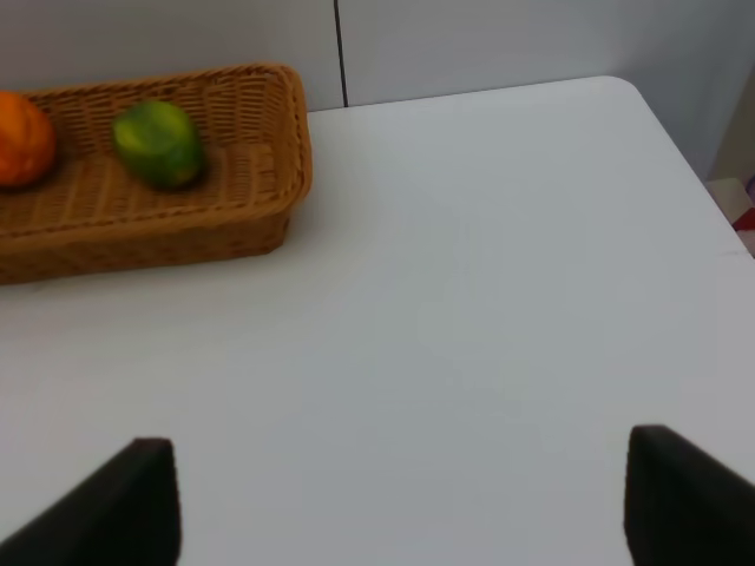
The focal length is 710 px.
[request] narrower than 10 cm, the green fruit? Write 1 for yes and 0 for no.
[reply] 1
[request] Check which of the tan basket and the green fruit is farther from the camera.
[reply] The green fruit
